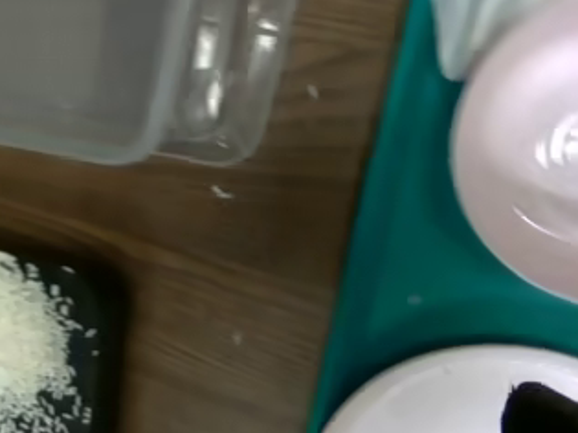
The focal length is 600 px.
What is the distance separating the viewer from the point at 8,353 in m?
0.349

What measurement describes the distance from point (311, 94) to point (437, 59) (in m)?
0.061

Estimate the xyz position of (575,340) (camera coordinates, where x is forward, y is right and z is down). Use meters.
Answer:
(0.287, 0.128, 0.056)

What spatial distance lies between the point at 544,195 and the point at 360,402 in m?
0.128

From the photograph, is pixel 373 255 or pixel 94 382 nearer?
pixel 373 255

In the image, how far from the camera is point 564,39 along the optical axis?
244mm

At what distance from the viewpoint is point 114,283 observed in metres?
0.334

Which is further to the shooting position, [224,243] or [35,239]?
[35,239]

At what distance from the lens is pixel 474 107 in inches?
9.33

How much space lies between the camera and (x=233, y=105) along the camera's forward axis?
300 millimetres

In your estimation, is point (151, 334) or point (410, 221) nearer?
point (410, 221)

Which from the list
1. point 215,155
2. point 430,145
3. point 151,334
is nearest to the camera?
point 430,145

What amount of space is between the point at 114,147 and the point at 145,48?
0.055m

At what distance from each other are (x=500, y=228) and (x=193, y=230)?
0.503 feet

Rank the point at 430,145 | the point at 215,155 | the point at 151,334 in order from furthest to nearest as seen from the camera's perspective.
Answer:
1. the point at 151,334
2. the point at 215,155
3. the point at 430,145

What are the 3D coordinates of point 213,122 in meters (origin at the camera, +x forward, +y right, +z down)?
(0.305, -0.039, -0.049)

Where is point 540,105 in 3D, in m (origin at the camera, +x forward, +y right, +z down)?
(0.271, 0.108, -0.048)

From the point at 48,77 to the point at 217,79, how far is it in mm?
102

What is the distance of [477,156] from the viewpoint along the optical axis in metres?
0.244

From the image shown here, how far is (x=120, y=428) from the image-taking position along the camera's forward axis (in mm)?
345

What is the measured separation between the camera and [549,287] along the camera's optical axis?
0.793ft

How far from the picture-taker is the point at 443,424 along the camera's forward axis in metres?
0.301

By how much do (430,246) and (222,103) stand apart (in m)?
0.123
